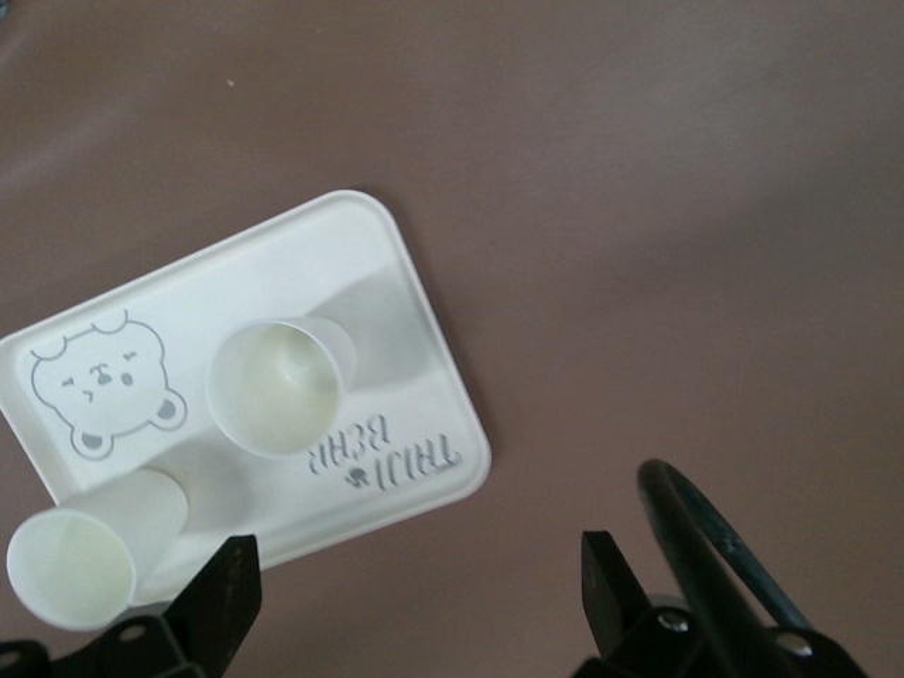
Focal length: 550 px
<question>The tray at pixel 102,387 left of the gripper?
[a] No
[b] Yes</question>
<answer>b</answer>
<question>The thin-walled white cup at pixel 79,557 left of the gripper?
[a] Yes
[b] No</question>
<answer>a</answer>
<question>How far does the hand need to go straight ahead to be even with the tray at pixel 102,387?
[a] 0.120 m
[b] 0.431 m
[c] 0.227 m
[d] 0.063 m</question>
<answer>c</answer>
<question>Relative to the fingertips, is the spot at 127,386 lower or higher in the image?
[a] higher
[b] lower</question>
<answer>a</answer>
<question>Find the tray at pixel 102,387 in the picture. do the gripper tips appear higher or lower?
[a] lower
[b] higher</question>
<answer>a</answer>
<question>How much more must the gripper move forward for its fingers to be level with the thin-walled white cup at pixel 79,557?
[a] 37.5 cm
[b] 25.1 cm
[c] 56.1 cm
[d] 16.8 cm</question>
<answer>d</answer>
